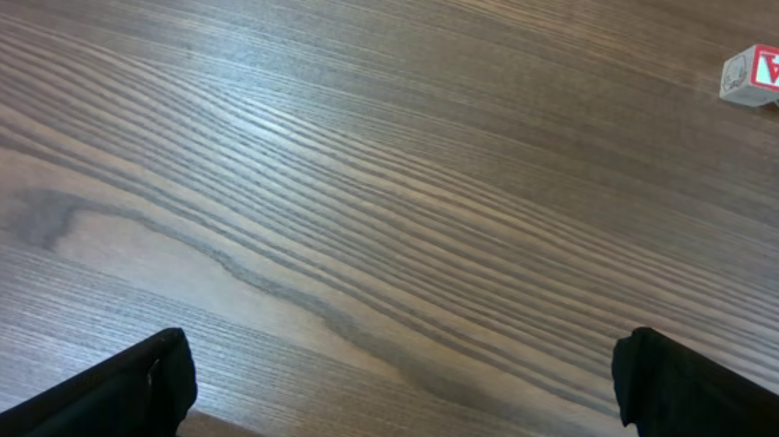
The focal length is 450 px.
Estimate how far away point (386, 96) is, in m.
0.330
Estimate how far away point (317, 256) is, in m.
0.318
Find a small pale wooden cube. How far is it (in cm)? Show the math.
Location: (758, 82)
Edge pixels: (756, 105), (761, 44)
Apparent size = √((761 − 756)² + (105 − 44)²) = 61 px
Physical size ≈ 4.1 cm
Depth = focal length × physical size ÷ apparent size = 450 × 4.1 ÷ 61 = 30.2 cm
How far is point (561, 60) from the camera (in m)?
0.333
